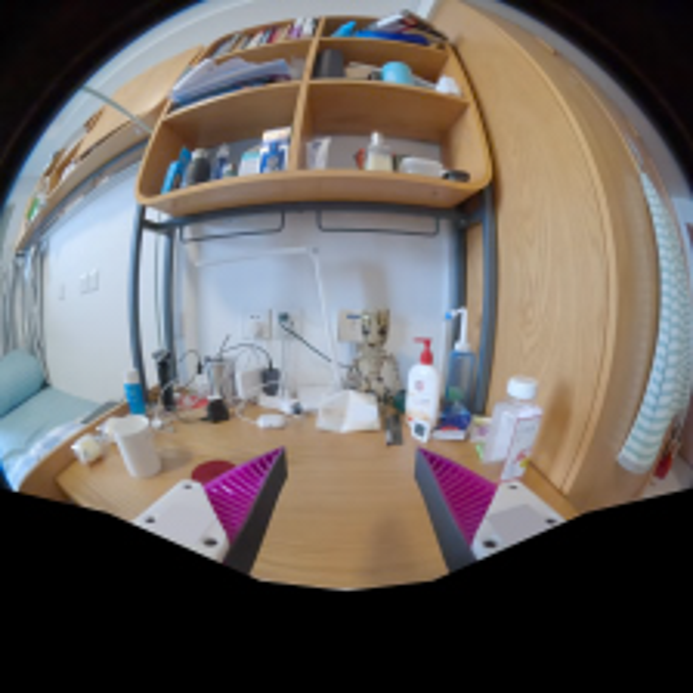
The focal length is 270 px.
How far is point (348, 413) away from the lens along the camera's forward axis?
548mm

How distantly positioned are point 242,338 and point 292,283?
209 mm

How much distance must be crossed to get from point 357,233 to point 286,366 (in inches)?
16.39

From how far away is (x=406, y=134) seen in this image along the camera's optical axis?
60.1 cm

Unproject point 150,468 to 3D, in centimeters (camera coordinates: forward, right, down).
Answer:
(31.6, -32.4, 20.2)

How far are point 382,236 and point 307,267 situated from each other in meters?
0.220

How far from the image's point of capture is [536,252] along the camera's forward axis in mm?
372

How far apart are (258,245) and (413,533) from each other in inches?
28.98

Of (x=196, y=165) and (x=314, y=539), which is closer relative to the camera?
(x=314, y=539)

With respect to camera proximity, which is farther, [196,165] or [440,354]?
[440,354]

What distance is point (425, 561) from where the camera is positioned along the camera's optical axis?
21.7cm

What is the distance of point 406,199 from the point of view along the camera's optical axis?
0.537 m

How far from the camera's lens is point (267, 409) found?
24.98 inches

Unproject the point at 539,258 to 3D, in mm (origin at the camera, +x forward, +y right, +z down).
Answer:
(367, 338, -154)

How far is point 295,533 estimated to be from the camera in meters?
0.268

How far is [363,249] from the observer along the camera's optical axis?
2.298 feet

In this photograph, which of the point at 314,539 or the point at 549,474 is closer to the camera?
the point at 314,539

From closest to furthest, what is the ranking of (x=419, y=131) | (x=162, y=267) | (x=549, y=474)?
(x=549, y=474) → (x=419, y=131) → (x=162, y=267)

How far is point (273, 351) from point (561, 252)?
713 mm

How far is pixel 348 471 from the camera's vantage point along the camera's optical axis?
1.344 ft

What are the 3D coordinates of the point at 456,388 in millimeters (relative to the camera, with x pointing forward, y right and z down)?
(674, 289, 113)

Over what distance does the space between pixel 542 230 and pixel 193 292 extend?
0.874 metres

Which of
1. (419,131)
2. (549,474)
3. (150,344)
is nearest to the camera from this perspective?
(549,474)
